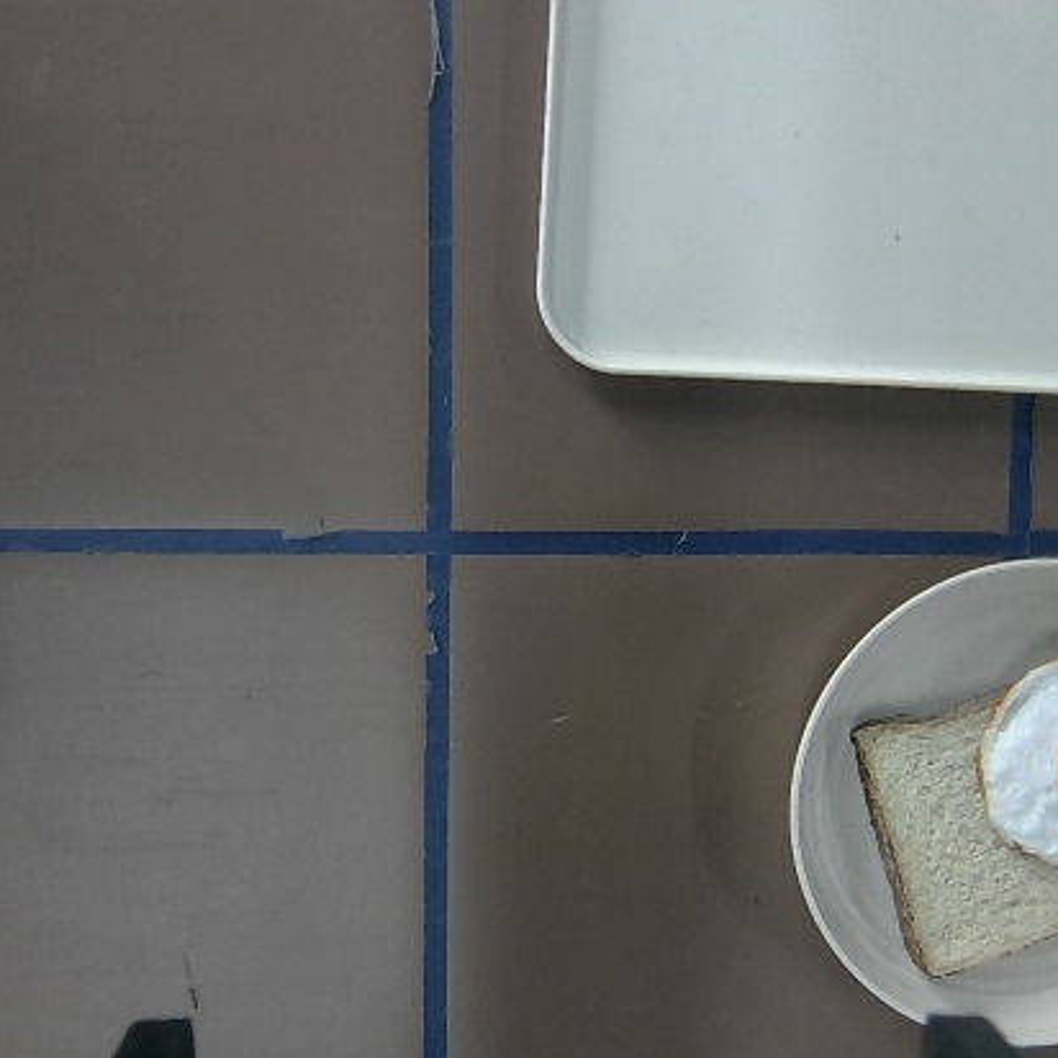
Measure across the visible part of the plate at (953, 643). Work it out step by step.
Real span: about 19.8 cm
Edges: (1031, 561), (1031, 1043)
Span in the image = 1043 - 561 = 482 px
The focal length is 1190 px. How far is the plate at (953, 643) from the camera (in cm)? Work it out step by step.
Depth = focal length * real span / span in the image = 1190 * 19.8 / 482 = 48.9 cm
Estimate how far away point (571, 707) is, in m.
0.50
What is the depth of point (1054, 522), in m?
0.49
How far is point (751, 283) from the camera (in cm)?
48.1
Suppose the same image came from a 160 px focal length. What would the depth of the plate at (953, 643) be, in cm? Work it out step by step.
Depth = focal length * real span / span in the image = 160 * 19.8 / 482 = 6.6 cm
